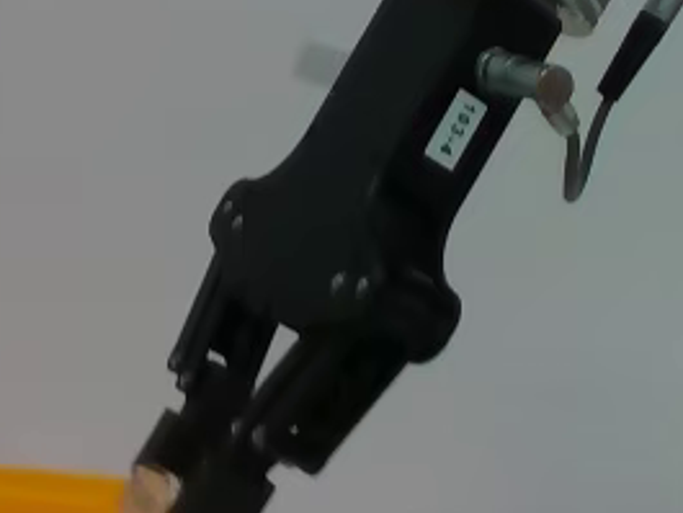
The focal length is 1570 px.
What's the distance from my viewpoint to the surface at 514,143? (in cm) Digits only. 78.7
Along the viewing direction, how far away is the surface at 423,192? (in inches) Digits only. 17.8
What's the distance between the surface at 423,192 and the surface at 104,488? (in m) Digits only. 0.166
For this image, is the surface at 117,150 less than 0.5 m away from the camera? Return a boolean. False
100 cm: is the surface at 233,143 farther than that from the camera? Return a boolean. False
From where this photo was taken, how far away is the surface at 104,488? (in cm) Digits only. 54.0
